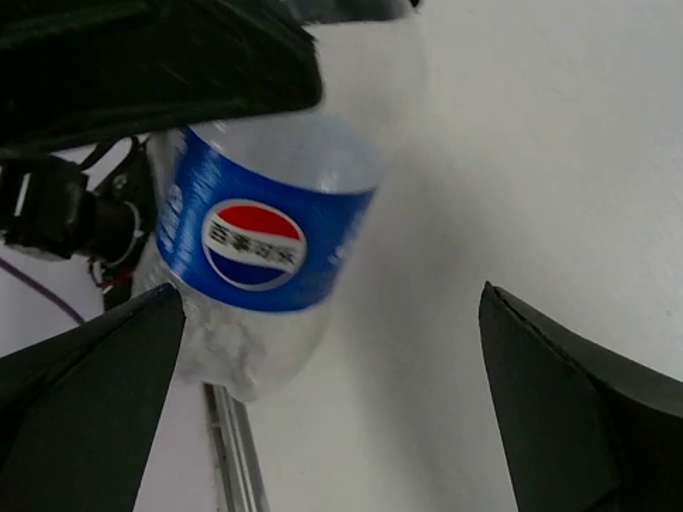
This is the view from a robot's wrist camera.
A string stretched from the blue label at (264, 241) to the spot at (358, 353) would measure 25.5 centimetres.
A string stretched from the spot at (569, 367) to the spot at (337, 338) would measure 31.5 centimetres.
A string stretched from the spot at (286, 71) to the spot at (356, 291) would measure 30.0 centimetres.
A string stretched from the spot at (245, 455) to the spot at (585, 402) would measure 37.9 centimetres.
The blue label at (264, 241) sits 14.2 centimetres from the camera.
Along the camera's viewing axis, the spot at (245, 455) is 42.2 centimetres out.
